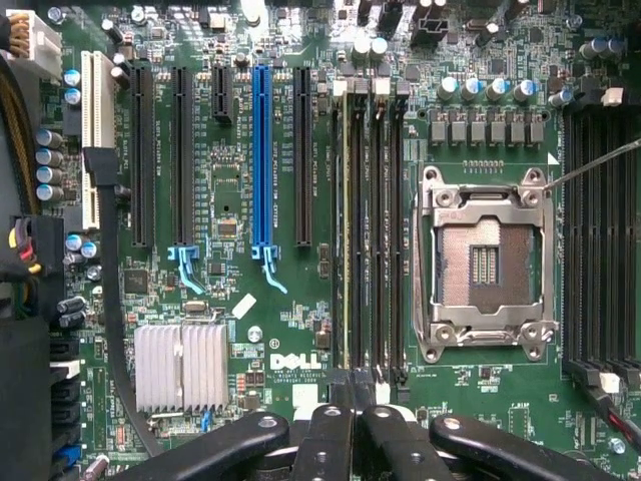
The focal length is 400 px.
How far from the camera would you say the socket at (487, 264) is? 20.9 centimeters.
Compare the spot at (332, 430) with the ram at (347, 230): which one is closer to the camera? The spot at (332, 430).
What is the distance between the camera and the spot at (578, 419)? 21.4 centimeters.
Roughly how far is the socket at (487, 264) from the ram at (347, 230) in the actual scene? 7.7 centimeters.
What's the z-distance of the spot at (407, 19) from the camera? 20.8 centimeters.
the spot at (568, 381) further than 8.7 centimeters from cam Yes.
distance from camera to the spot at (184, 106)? 19.7 centimeters.
